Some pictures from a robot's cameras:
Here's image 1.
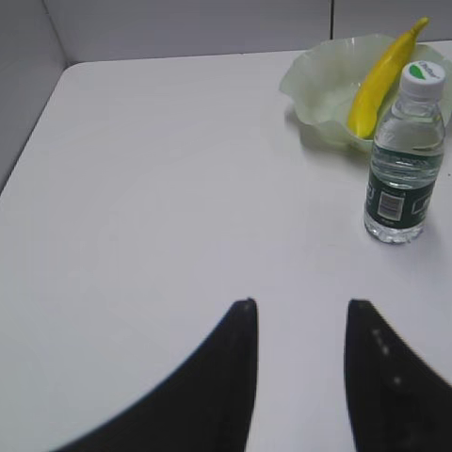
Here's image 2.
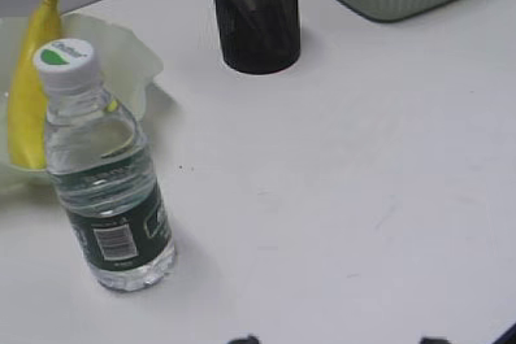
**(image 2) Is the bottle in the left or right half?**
left

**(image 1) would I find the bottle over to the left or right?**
right

